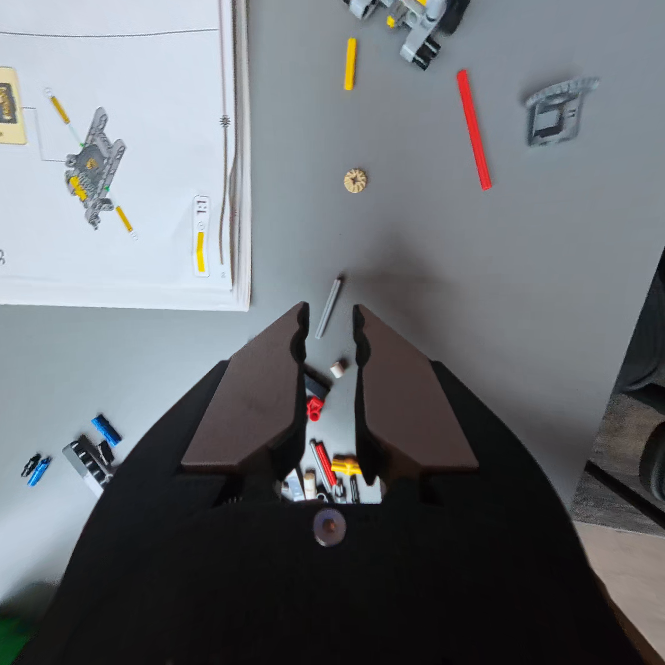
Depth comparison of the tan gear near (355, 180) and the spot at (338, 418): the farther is the spot at (338, 418).
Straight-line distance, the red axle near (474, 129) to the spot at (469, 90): 20 mm.
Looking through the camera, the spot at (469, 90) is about 154 mm away.
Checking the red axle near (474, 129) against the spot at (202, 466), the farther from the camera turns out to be the red axle near (474, 129).
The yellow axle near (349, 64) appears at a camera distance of 153 mm.
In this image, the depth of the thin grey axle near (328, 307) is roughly 176 mm.
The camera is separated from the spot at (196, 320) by 185 mm.
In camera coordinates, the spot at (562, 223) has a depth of 166 mm.
